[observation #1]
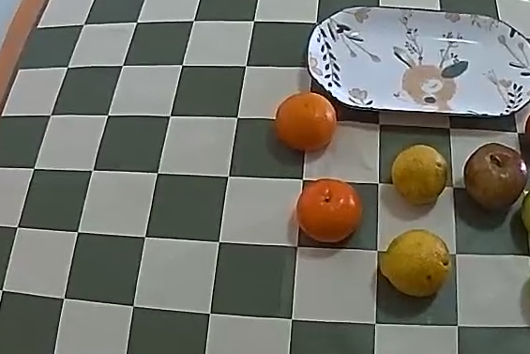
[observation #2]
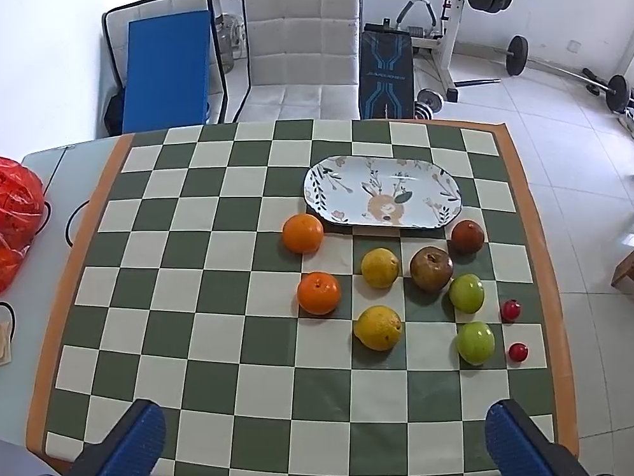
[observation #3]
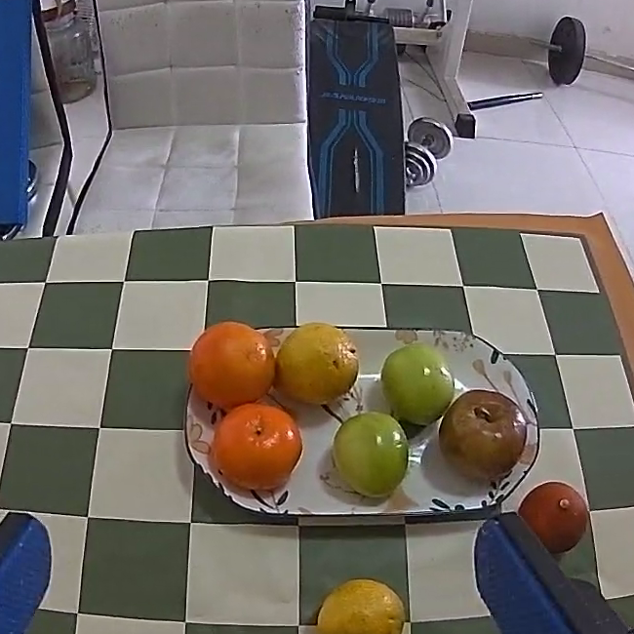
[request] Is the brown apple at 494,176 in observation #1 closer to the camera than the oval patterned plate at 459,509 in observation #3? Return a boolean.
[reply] False
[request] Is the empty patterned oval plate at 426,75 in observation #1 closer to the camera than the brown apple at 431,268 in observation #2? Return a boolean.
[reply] False
